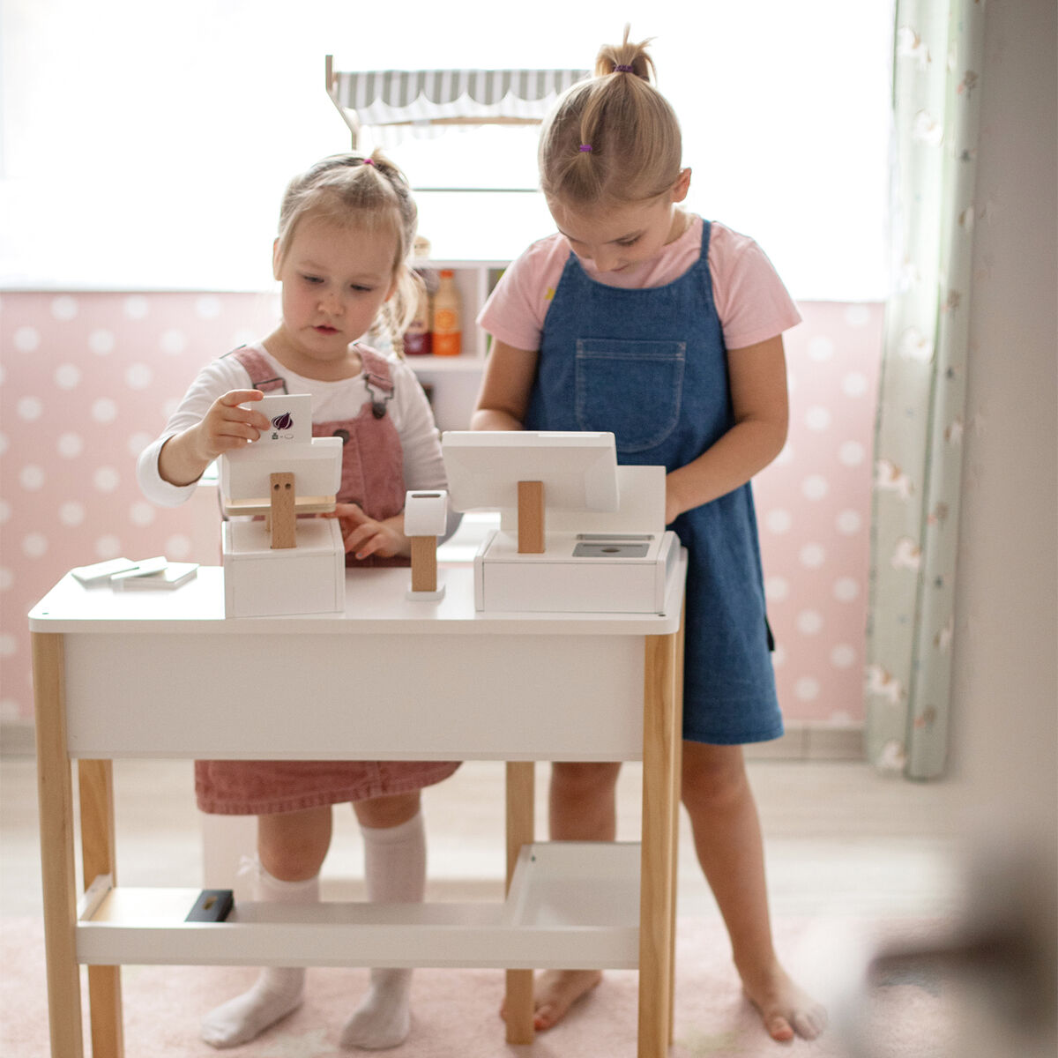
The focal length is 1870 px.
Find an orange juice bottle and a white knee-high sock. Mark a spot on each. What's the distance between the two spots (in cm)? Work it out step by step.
Orange juice bottle: pixel (446, 316), depth ≈ 253.2 cm
White knee-high sock: pixel (388, 888), depth ≈ 192.0 cm
Difference in the image plane ≈ 65.6 cm
Depth difference = 253.2 − 192.0 = 61.2 cm
Distance = √(difference in the image plane² + depth difference²) = √(65.6² + 61.2²) = 89.7 cm
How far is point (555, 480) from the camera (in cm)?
157.9
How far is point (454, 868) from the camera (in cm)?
235.7
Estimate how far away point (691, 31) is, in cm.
264.5
